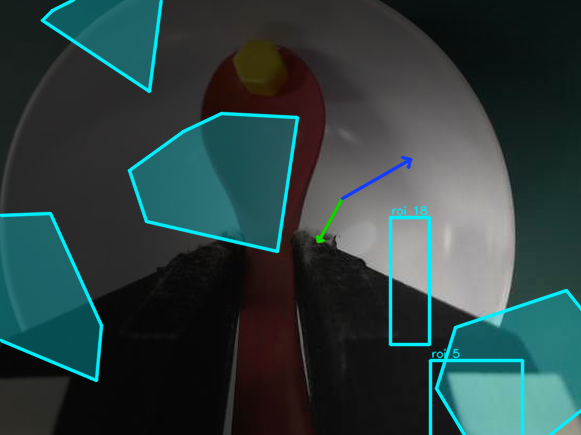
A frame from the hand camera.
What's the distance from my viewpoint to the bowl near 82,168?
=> Somewhere near 0.229 metres.
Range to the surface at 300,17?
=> About 0.205 metres from the camera.
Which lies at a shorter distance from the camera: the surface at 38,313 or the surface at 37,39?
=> It looks like the surface at 38,313 is nearer.
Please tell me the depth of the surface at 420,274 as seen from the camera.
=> Roughly 0.224 metres from the viewpoint.
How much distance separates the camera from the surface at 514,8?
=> Roughly 0.238 metres from the viewpoint.
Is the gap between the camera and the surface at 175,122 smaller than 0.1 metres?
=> no
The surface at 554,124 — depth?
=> Looks like 0.238 metres.
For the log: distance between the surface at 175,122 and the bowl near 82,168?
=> approx 0.036 metres
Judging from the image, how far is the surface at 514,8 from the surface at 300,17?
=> Just about 0.082 metres.
